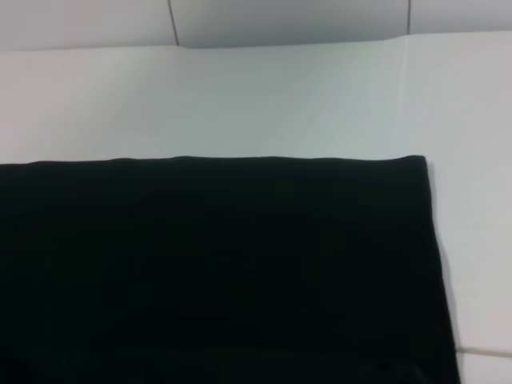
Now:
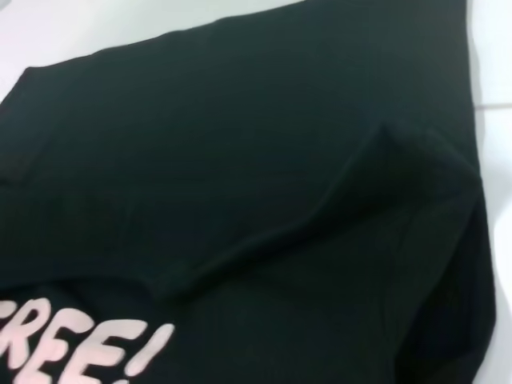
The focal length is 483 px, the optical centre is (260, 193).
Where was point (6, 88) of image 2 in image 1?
out of view
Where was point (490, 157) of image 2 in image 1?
out of view
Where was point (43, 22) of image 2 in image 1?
out of view
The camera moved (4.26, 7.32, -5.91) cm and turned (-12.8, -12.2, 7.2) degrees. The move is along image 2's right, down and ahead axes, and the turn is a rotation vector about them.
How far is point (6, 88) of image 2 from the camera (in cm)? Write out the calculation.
In image 1: out of view, so can't triangulate
Estimated depth ≈ 63.9 cm
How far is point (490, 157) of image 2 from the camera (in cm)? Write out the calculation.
In image 1: out of view, so can't triangulate
Estimated depth ≈ 29.5 cm
